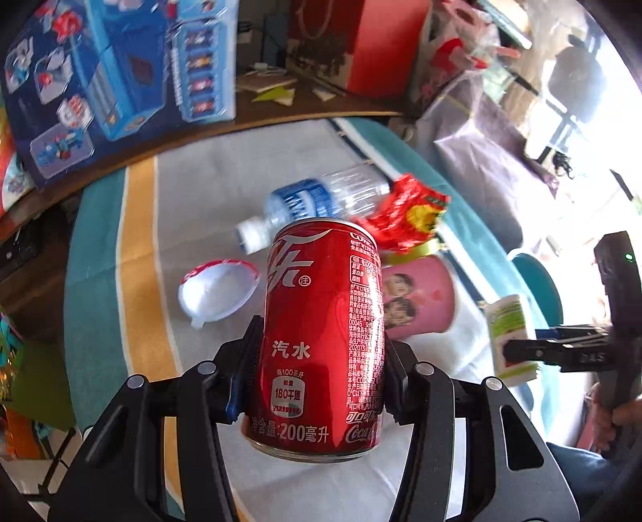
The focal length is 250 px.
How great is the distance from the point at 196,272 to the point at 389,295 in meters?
0.16

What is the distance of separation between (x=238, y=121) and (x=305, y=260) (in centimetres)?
38.2

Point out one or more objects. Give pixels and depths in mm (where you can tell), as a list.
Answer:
- cloth-covered table (193, 201): 275 mm
- red snack wrapper (405, 213): 303 mm
- red bag (361, 40)
- round white lid (217, 291): 201 mm
- red cola can (321, 337): 77 mm
- clear water bottle (317, 201)

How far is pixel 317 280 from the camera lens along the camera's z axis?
0.09 metres

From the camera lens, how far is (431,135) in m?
0.50

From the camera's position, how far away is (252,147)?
13.70 inches

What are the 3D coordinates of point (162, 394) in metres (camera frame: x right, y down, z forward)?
(-0.052, 0.046, 0.064)

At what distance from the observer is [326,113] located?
414mm

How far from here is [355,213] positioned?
0.24m

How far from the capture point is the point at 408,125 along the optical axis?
0.53 meters

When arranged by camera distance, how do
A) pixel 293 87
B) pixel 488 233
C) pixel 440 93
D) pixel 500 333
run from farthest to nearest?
pixel 293 87, pixel 440 93, pixel 488 233, pixel 500 333

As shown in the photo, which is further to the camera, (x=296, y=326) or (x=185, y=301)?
(x=185, y=301)

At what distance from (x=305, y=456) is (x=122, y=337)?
0.697 ft

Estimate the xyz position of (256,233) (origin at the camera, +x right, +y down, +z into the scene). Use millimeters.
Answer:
(-49, -23, 208)

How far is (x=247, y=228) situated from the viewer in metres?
0.21

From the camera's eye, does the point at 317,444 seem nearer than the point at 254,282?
Yes

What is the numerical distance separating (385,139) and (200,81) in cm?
34.8

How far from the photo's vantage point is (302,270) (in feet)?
0.29
